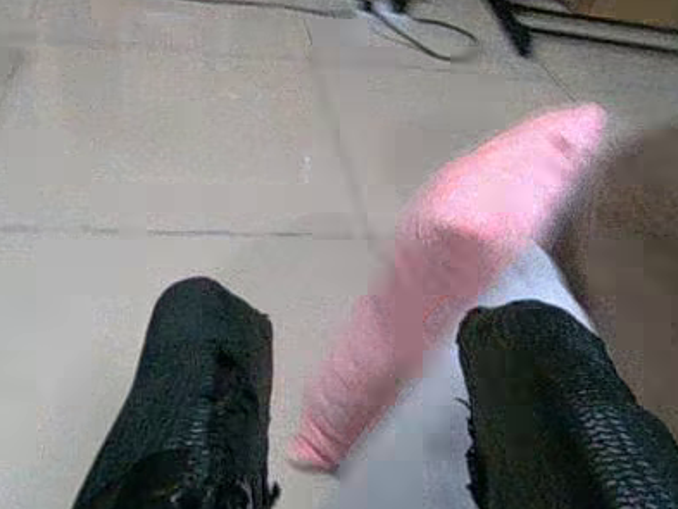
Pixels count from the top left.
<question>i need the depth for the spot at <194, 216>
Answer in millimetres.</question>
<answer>About 1004 mm</answer>
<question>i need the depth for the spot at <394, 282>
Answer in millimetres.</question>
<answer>About 563 mm</answer>
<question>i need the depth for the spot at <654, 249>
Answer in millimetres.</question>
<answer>About 459 mm</answer>
